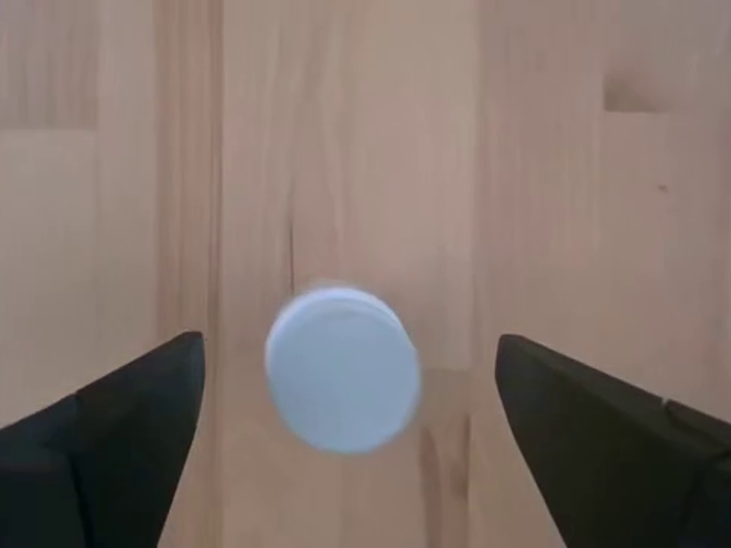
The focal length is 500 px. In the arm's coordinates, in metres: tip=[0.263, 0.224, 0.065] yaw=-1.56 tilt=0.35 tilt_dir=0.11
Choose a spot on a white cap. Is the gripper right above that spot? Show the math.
White cap: at (341, 356)
Going straight down, the gripper lands at: (348, 350)
Gap right in the image ≈ -0.001 m
Gap up in the image ≈ -0.001 m
Image right, in the arm's axes = (cos(yaw), sin(yaw)) = (cos(-1.56), sin(-1.56)) = (0.011, -1.000)
Image up, in the arm's axes = (-sin(yaw), cos(yaw)) = (1.000, 0.011)
Move = gap right × image right + gap up × image up = -0.001 × (0.011, -1.000) + (-0.001) × (1.000, 0.011) = (-0.001, 0.001) m
Goal = tip + move = (0.263, 0.224) + (-0.001, 0.001) = (0.262, 0.225) m
Distance to move = √((-0.001)² + 0.001²) = 0.001 m
Lined up (within 0.02 m)? 0.001 < 0.02, so yes
